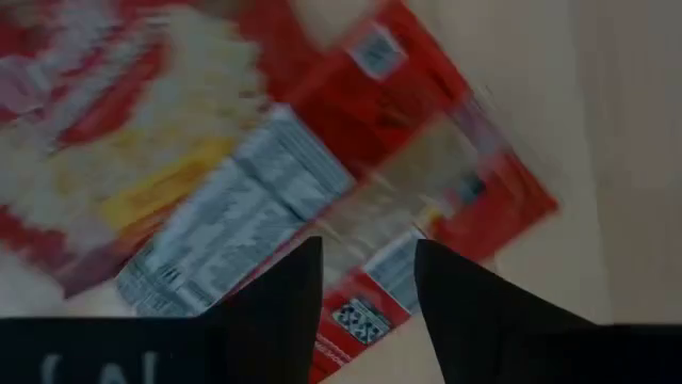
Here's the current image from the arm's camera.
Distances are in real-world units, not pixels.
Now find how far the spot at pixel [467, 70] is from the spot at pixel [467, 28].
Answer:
Estimated: 1.5 cm.
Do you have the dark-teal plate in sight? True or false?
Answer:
false
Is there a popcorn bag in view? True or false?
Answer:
true
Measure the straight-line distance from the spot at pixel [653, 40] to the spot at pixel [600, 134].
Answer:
Roughly 3.8 cm.
